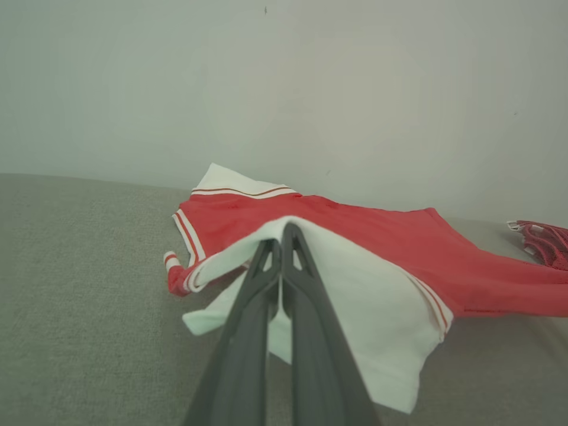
As for the spot at column 2, row 215 and the spot at column 68, row 155, the farther away is the spot at column 68, row 155.
In camera coordinates, the spot at column 360, row 118 has a depth of 57.2 centimeters.
Measured from the camera, the spot at column 310, row 31 is 48.0 centimeters away.
Of the spot at column 64, row 288 and the spot at column 77, row 167, the more distant from the viewpoint is the spot at column 77, row 167.
